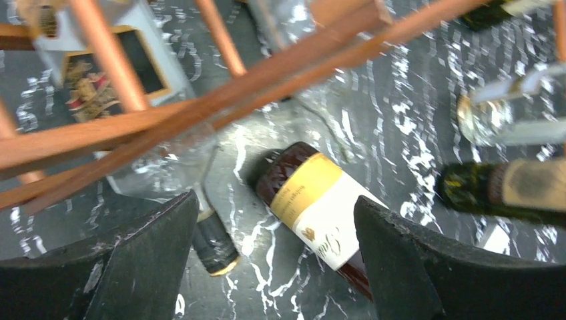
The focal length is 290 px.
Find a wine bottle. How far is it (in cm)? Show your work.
Pixel: (309, 193)
Endpoints: (304, 241), (356, 182)
Apparent span = √((356 - 304)² + (241 - 182)²) = 79 px
True span ≈ 7.1 cm
Distance from the camera = focal length · true span / apparent span = 290 · 7.1 / 79 = 26.1 cm
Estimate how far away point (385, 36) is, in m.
0.18
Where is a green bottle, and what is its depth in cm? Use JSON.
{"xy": [488, 16], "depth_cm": 39.8}
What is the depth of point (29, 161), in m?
0.09
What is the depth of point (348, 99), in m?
0.36
